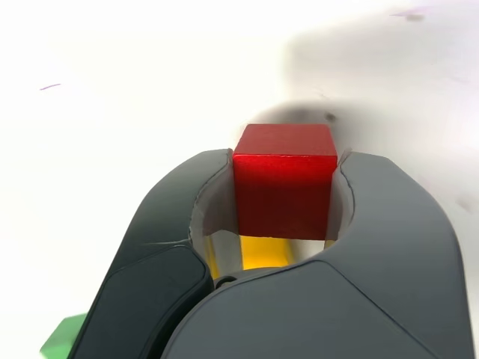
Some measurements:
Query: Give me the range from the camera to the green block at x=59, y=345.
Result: roughly 28.7 cm
